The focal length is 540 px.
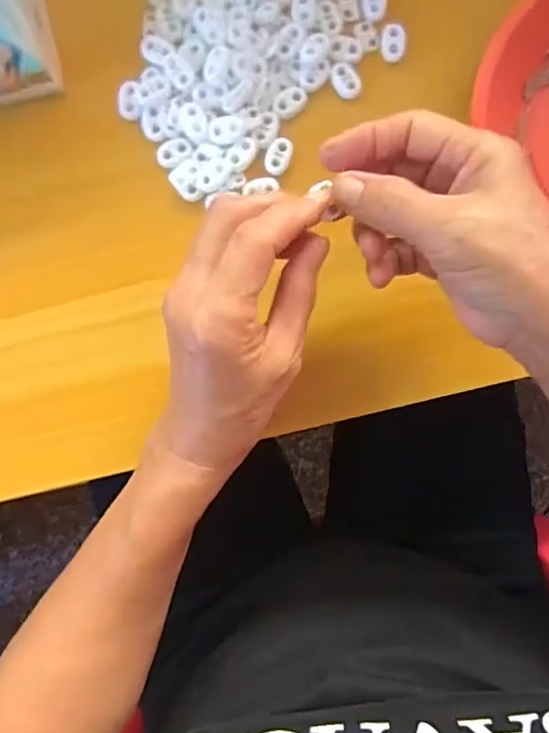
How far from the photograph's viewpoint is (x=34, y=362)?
0.358 m

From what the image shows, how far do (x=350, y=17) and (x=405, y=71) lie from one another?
47mm

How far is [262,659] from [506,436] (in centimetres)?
28.2

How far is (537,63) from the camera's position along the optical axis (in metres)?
0.341

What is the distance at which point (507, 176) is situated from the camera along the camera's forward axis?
0.777 feet

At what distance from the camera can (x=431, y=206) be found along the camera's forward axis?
234mm

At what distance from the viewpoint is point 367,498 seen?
19.90 inches

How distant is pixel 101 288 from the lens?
35.7 centimetres

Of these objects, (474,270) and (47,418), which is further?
(47,418)

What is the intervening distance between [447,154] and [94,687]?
32.8 centimetres

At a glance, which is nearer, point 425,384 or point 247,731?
point 247,731

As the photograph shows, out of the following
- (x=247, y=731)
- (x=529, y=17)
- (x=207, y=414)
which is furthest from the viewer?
(x=529, y=17)

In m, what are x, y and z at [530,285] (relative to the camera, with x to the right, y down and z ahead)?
(0.108, -0.034, 0.228)

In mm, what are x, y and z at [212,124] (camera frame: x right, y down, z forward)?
(-37, -146, 340)

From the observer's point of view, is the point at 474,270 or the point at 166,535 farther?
the point at 166,535

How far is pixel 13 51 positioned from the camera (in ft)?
1.018

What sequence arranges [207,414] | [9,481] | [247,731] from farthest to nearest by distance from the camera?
[9,481]
[207,414]
[247,731]

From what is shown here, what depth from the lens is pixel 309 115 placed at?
34.8 cm

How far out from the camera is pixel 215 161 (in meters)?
0.342

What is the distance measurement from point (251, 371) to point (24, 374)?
0.592 ft

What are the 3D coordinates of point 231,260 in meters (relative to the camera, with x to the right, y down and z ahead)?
(-0.018, -0.046, 0.241)

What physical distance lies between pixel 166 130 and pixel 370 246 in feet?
0.539

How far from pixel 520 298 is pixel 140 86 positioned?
0.259 meters
